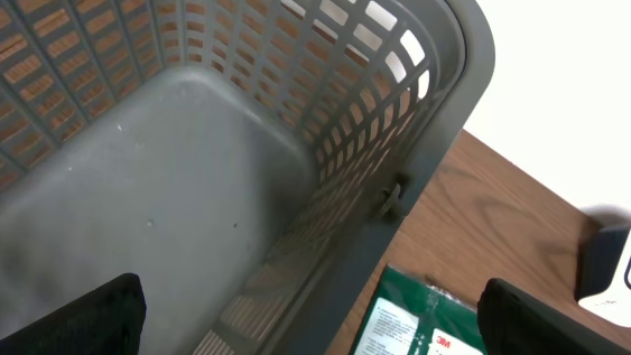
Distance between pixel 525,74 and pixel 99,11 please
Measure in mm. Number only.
478
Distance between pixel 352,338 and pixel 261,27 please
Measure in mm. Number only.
346
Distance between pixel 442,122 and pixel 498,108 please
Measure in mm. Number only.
385
